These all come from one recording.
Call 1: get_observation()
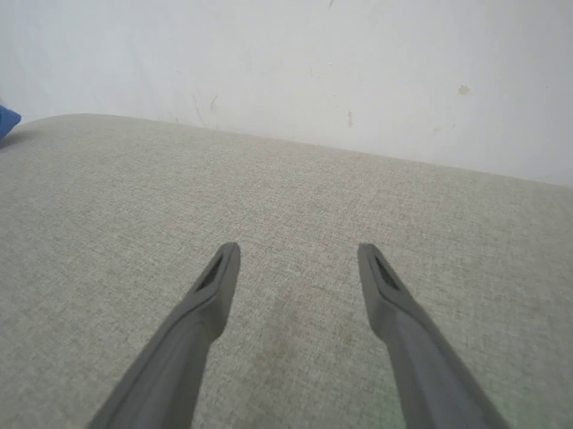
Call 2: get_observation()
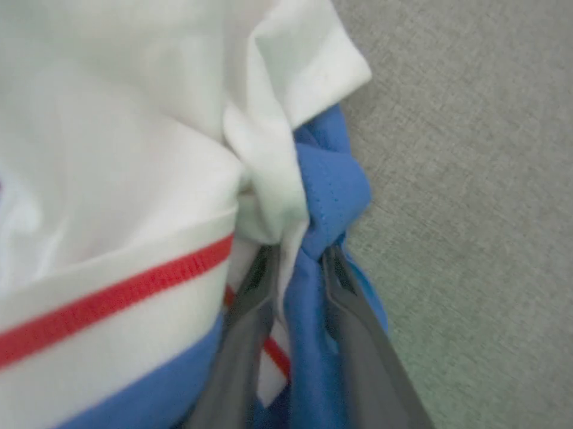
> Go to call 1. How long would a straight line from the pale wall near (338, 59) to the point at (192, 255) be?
12.1 inches.
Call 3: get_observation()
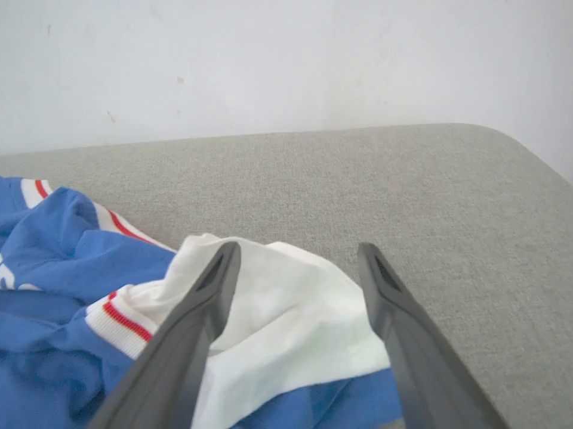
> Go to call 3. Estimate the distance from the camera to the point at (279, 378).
5.6 inches.
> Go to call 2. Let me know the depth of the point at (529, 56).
4.7 inches.
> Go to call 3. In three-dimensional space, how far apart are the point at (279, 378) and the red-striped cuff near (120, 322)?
3.2 inches.
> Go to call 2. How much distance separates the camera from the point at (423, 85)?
4.3 inches.
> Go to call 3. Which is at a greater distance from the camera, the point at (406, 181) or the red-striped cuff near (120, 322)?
The point at (406, 181).
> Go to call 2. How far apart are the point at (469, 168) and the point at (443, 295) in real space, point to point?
1.9 inches.
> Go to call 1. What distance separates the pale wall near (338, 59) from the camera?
13.8 inches.
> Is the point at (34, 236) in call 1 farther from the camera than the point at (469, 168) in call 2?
Yes.
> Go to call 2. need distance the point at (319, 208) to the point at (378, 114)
1.8 inches.
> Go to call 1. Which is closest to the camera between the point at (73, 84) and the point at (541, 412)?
The point at (541, 412).
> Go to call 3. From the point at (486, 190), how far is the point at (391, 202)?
4.1 inches.
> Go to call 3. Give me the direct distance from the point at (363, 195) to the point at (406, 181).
2.1 inches.
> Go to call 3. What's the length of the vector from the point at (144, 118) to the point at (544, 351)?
21.8 inches.
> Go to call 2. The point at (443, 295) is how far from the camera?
4.0 inches.
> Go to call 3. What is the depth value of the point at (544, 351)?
6.6 inches.
